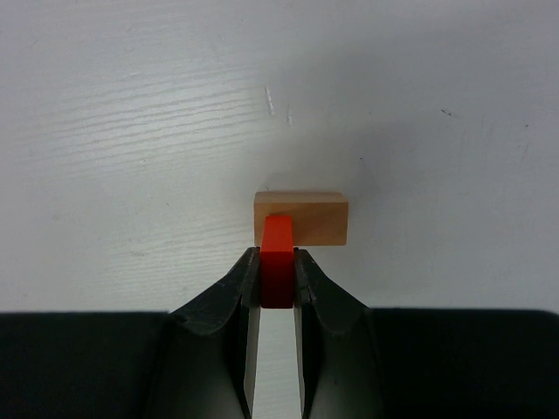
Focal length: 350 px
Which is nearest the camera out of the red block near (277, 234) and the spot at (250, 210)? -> the red block near (277, 234)
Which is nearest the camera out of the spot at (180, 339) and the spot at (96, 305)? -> the spot at (180, 339)
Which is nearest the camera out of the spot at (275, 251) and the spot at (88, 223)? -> the spot at (275, 251)
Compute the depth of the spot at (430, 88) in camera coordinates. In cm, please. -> ~18.6 cm
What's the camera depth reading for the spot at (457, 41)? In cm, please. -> ~18.0 cm
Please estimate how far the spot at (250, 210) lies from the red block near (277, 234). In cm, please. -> ~5.7 cm
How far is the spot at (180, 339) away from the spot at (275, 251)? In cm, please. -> ~9.0 cm
